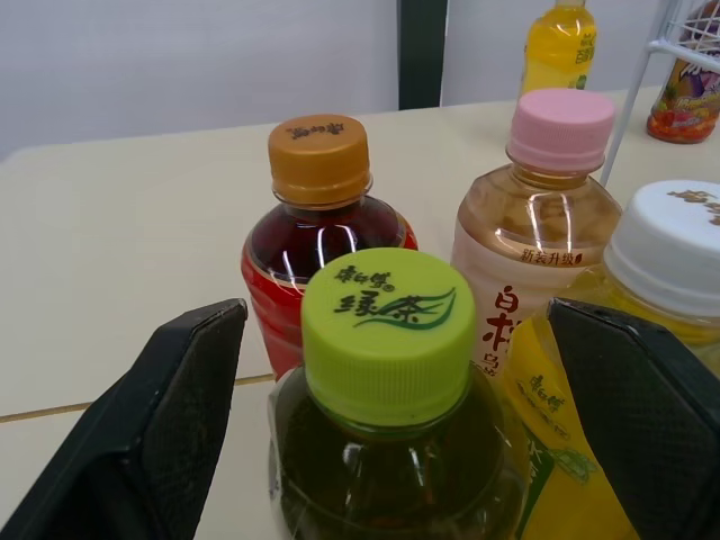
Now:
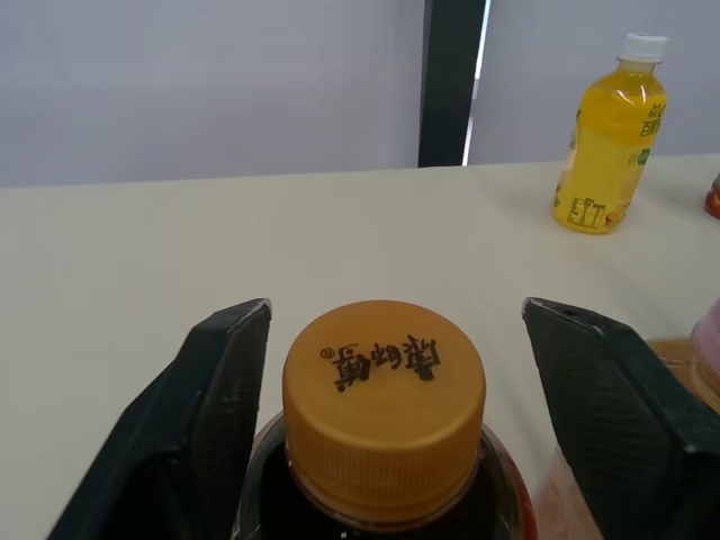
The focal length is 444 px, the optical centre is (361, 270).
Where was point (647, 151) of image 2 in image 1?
[584, 77]
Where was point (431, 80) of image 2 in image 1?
[405, 29]
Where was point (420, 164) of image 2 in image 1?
[400, 108]
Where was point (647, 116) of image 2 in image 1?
[579, 45]
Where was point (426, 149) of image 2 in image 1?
[406, 94]
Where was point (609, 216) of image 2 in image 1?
hidden
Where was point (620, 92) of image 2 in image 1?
[558, 26]
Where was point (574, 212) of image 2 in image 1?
hidden
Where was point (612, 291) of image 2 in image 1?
hidden
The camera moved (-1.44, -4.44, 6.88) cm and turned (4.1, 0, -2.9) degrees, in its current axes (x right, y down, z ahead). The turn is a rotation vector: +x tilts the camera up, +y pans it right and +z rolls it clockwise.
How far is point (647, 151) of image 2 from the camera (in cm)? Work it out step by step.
In image 1: (584, 77)
Lens distortion: small
Without the rotation = (584, 77) rotated by (-4.1, 0, 2.9) degrees = (586, 125)
Parallax in x = 586 - 647 = -61 px
Pixels from centre = 586 - 361 = 225 px
Depth = (focal length · move right - pixels from centre · move ahead) / parallax = (444 · (-1.44) - 225 · 6.88) / (-61) = (-639.36 - 1548) / (-61) = -2187.36 / (-61) = 35.9 cm
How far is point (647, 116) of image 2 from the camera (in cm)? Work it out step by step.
In image 1: (579, 45)
Lens distortion: small
Without the rotation = (579, 45) rotated by (-4.1, 0, 2.9) degrees = (582, 94)
Parallax in x = 582 - 647 = -65 px
Pixels from centre = 582 - 361 = 221 px
Depth = (focal length · move right - pixels from centre · move ahead) / parallax = (444 · (-1.44) - 221 · 6.88) / (-65) = (-639.36 - 1520.48) / (-65) = -2159.84 / (-65) = 33.2 cm
